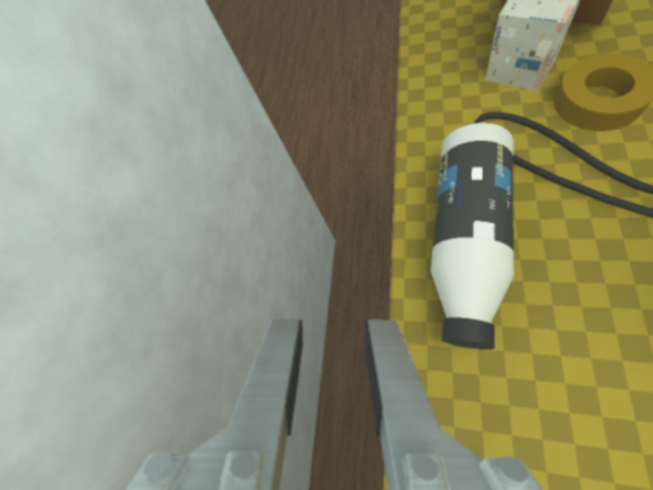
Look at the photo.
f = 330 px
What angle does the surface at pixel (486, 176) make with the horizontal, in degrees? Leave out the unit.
10
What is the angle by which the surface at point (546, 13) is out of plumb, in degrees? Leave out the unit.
89
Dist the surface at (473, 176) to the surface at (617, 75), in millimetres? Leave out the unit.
167
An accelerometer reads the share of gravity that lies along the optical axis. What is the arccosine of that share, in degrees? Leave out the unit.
28
